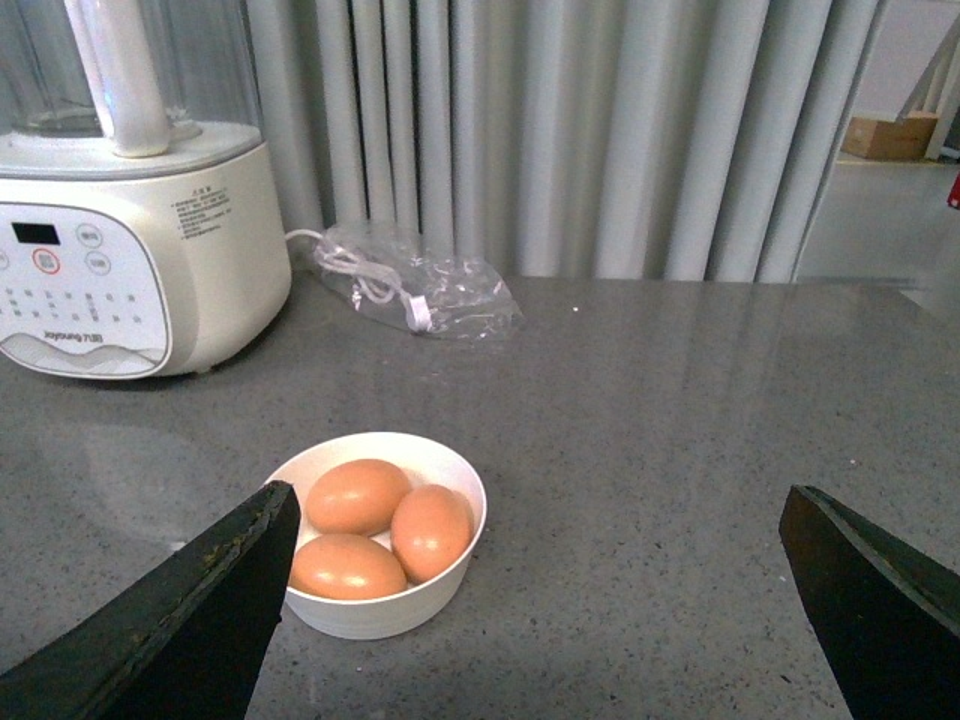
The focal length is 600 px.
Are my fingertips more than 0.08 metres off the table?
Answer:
yes
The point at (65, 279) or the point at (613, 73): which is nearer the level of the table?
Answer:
the point at (65, 279)
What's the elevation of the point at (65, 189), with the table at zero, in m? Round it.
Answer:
approximately 0.16 metres
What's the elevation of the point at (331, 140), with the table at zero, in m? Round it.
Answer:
approximately 0.15 metres
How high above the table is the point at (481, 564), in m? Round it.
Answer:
approximately 0.00 metres
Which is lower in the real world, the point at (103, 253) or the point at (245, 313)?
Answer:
the point at (245, 313)
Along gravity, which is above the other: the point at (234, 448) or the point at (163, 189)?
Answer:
the point at (163, 189)
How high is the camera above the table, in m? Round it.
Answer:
approximately 0.26 metres
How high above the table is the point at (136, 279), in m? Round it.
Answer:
approximately 0.10 metres
